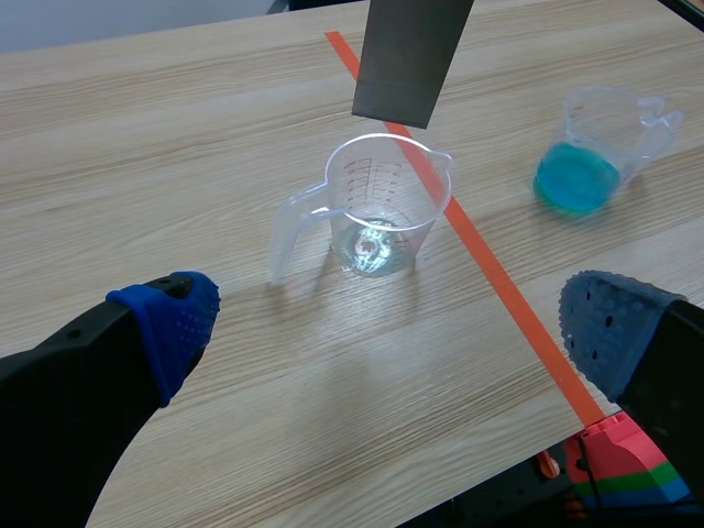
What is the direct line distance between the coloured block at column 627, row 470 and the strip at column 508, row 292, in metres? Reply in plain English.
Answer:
distance from the coloured block at column 627, row 470 to the strip at column 508, row 292 is roughly 0.160 m
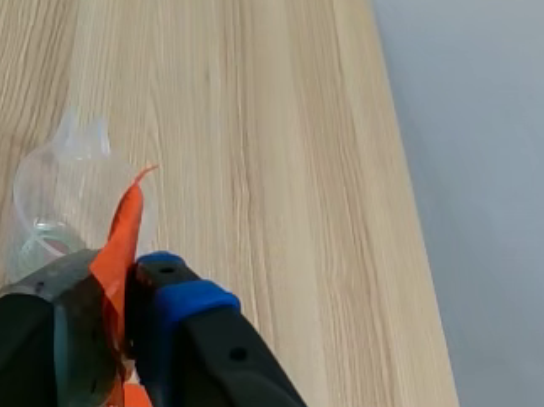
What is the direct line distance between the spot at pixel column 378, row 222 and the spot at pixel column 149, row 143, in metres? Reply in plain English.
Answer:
distance from the spot at pixel column 378, row 222 to the spot at pixel column 149, row 143 is roughly 0.257 m
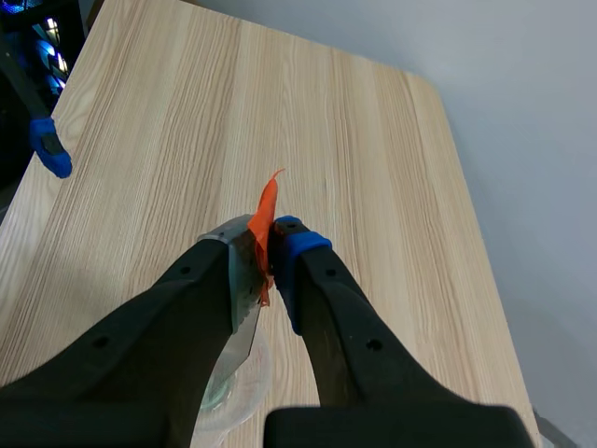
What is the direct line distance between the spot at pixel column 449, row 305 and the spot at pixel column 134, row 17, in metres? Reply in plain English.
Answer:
distance from the spot at pixel column 449, row 305 to the spot at pixel column 134, row 17 is roughly 0.611 m
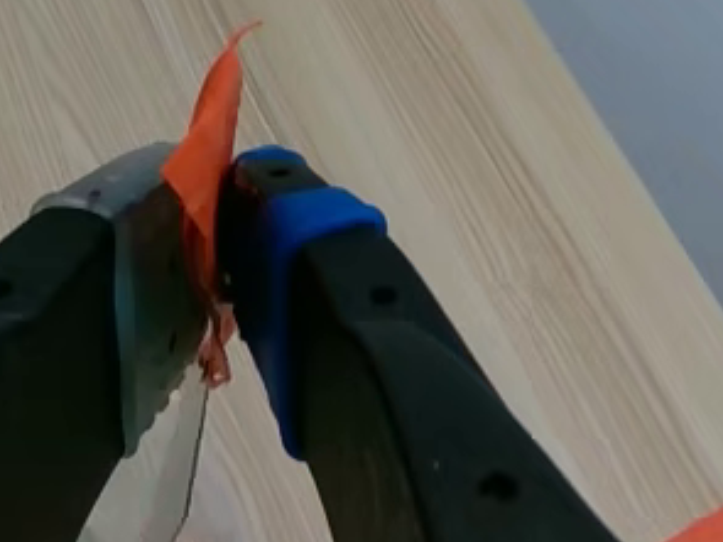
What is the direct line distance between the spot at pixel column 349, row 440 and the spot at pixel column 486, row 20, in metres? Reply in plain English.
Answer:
distance from the spot at pixel column 349, row 440 to the spot at pixel column 486, row 20 is roughly 0.526 m
